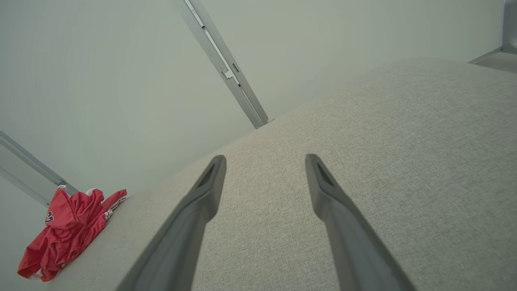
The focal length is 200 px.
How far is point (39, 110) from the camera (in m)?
0.782
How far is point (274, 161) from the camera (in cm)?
35.2
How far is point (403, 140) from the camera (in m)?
0.252
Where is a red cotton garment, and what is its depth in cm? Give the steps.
Position in the image: (79, 212)
Edges: (47, 213), (88, 244)
Size in the image = sqrt((88 - 47)**2 + (244 - 213)**2) = 51 px
True size ~ 12.8 cm
Distance = focal length * true size / size in the image = 200 * 12.8 / 51 = 50.2 cm
